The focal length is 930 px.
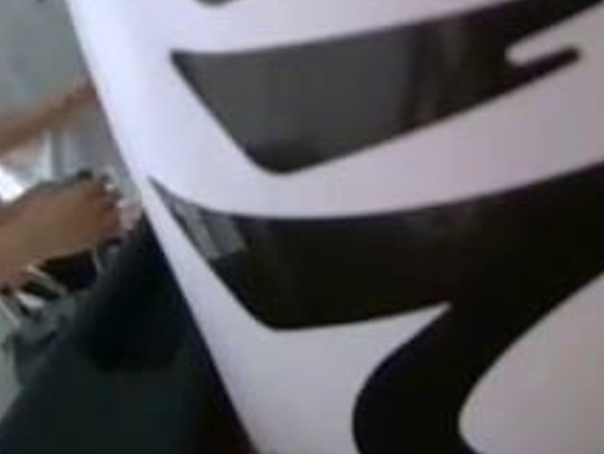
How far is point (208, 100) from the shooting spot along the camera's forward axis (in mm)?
58

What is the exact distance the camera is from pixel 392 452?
72mm

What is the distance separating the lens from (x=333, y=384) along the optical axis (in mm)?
69

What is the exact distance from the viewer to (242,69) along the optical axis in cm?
5.6

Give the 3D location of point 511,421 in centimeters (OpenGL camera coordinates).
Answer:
(1.5, -1.4, -6.6)

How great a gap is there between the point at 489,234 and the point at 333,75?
0.014 meters

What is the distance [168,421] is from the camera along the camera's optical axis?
3.12 inches

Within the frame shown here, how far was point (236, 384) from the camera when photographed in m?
0.081

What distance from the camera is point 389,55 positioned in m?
0.051

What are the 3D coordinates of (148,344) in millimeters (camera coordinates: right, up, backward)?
(-13, -10, -88)

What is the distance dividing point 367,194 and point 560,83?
1.4 centimetres

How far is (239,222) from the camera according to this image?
64 mm

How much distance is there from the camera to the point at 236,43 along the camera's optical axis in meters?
0.055

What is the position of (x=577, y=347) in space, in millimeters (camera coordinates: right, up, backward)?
(18, -8, -60)
